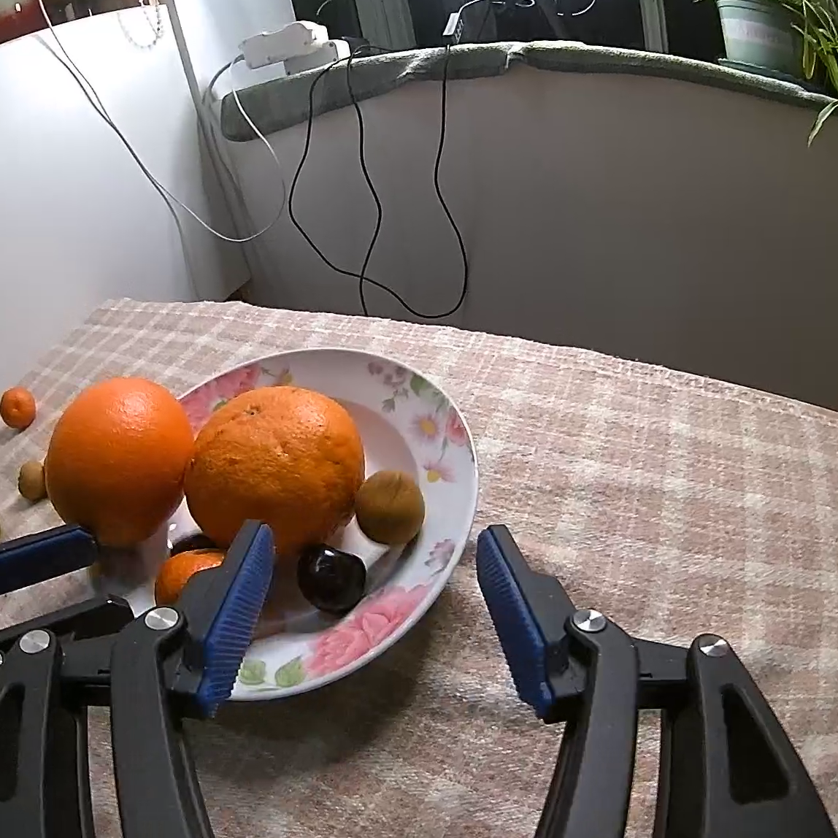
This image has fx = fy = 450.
**Question:** If we want the brown rough kiwi-like fruit at 390,505 and the small orange fruit at 175,571 less likely to touch, which way should the brown rough kiwi-like fruit at 390,505 be nudged sideways in the picture, right or left?
A: right
B: left
**Answer:** A

**Question:** When swapping the small orange fruit at 175,571 and the brown rough kiwi-like fruit at 390,505, which object travels toward the right of the frame: the brown rough kiwi-like fruit at 390,505 or the small orange fruit at 175,571?
A: the small orange fruit
B: the brown rough kiwi-like fruit
**Answer:** A

